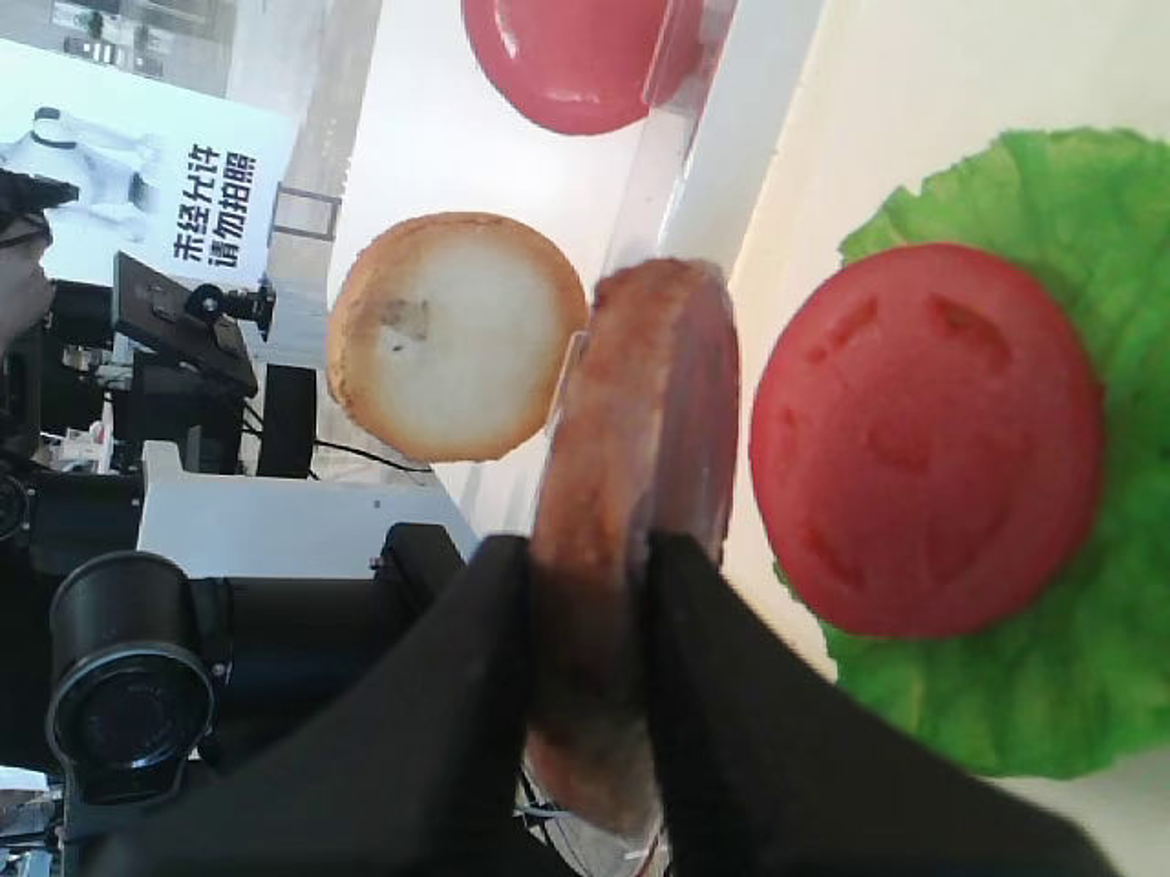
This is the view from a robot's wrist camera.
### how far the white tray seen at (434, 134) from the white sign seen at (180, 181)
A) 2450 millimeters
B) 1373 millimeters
A

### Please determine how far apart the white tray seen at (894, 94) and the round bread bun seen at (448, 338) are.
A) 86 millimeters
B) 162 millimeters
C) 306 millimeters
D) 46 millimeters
B

